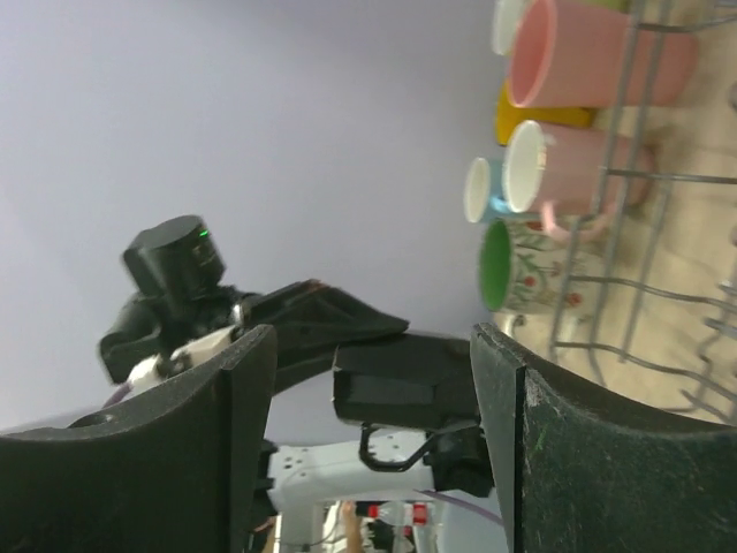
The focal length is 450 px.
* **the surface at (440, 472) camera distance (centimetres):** 52.7
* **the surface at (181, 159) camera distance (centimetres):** 68.9
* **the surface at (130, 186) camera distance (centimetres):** 69.8
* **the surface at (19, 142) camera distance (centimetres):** 66.3
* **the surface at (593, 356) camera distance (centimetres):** 47.9
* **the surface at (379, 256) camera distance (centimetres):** 77.1
